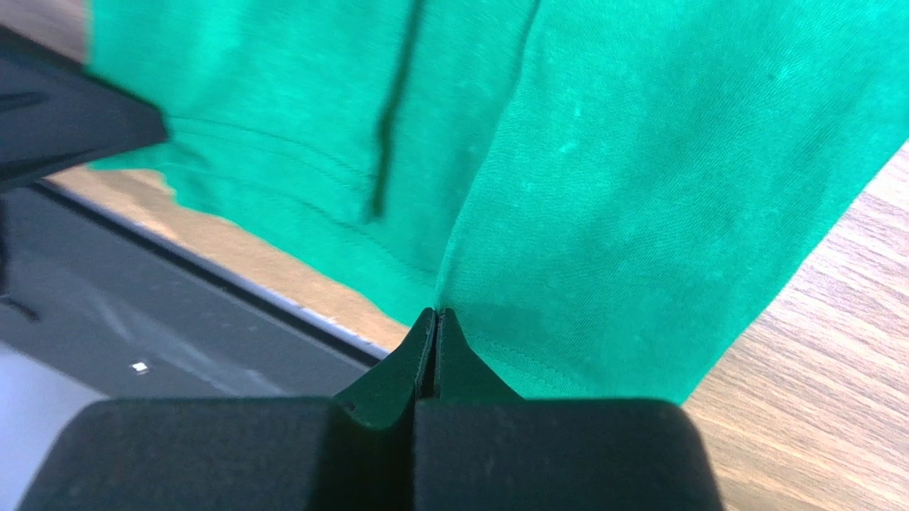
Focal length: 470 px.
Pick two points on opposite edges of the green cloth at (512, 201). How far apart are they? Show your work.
Real size ≈ 23.6 cm
Opposite edges: (178, 201), (851, 201)
Apparent size = 851 - 178 = 673 px
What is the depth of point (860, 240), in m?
0.140
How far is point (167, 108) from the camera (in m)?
0.171
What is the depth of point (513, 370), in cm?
17.8
